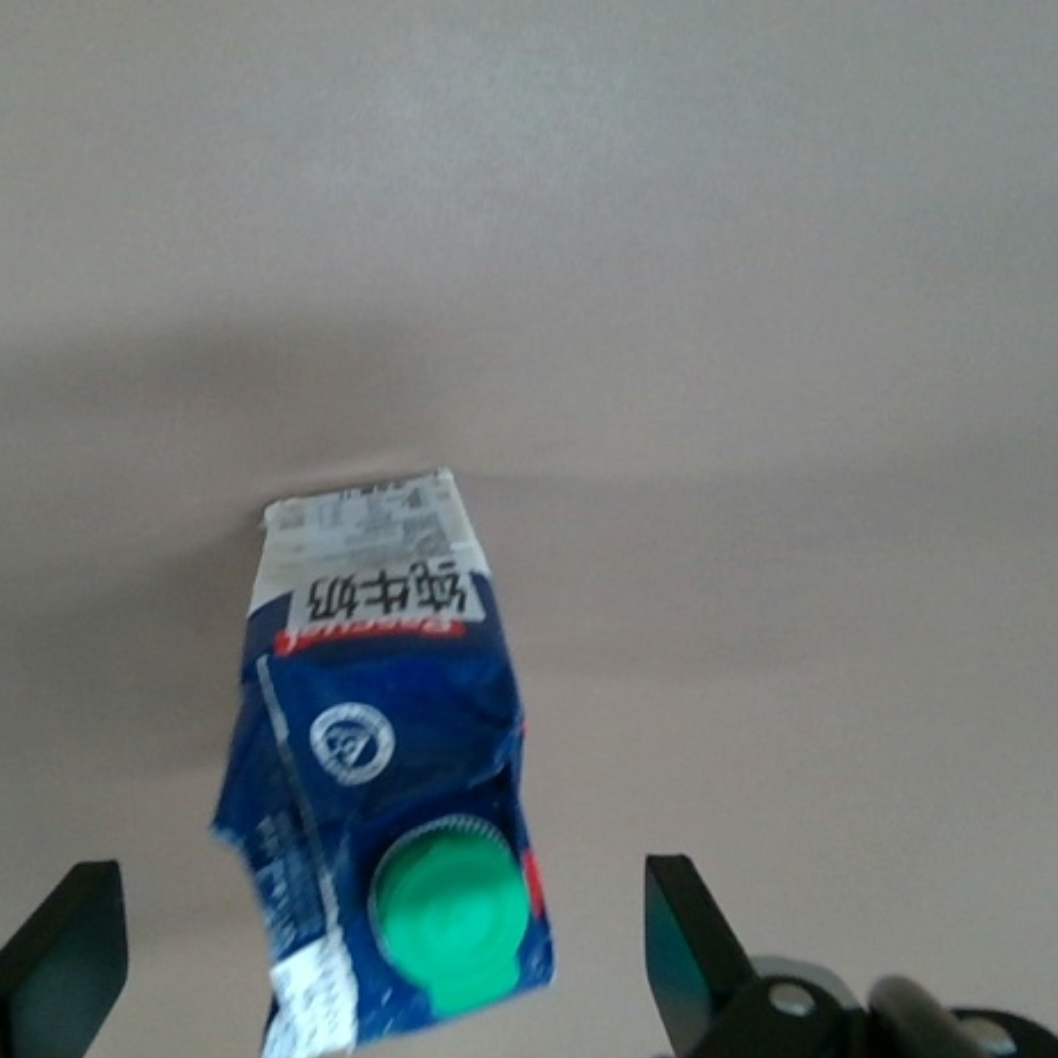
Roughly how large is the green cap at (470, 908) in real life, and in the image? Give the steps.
Physical size ≈ 3.1 cm
Opposite edges: (387, 950), (523, 882)
Size in pixels = √((523 - 387)² + (950 - 882)²) = 152 px
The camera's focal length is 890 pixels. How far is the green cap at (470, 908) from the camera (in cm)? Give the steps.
Depth = focal length × physical size / size in pixels = 890 × 3.1 / 152 = 18.2 cm
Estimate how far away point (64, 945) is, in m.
0.126
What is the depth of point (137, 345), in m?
0.327
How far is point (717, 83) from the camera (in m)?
0.319
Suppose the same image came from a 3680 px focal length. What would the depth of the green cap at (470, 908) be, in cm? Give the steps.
Depth = focal length × physical size / size in pixels = 3680 × 3.1 / 152 = 75.1 cm
